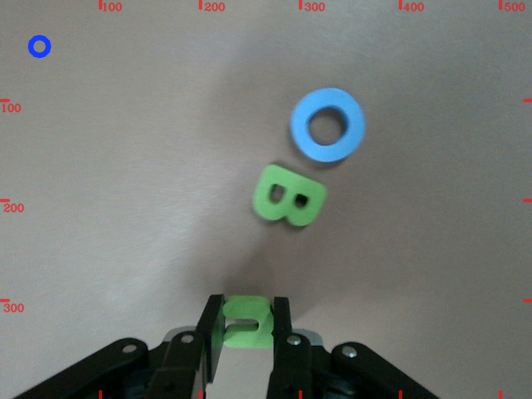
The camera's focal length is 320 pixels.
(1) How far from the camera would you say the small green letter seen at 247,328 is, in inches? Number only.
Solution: 5.9
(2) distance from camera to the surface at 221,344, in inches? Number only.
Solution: 6.0
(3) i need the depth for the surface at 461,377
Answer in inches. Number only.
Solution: 6.6
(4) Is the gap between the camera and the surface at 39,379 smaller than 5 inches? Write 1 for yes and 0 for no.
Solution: 0
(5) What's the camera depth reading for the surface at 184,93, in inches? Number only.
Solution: 6.0
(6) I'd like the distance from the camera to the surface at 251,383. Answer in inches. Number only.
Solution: 6.7
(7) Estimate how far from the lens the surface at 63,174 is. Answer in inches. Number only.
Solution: 6.2
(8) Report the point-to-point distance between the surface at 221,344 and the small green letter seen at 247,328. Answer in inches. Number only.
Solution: 0.6
